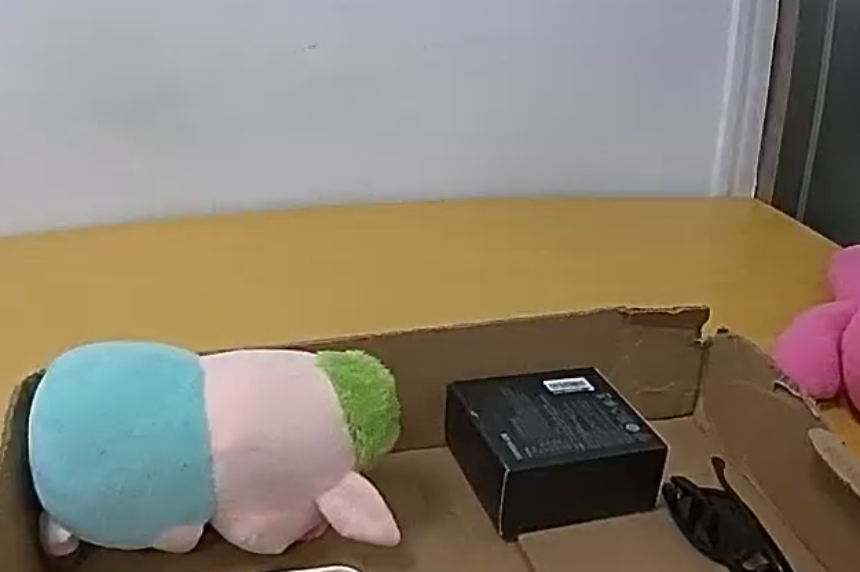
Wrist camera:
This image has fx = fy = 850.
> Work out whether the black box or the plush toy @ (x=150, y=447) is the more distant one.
black box
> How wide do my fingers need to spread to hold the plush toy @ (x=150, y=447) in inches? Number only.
3.3
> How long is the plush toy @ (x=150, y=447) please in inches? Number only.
7.0
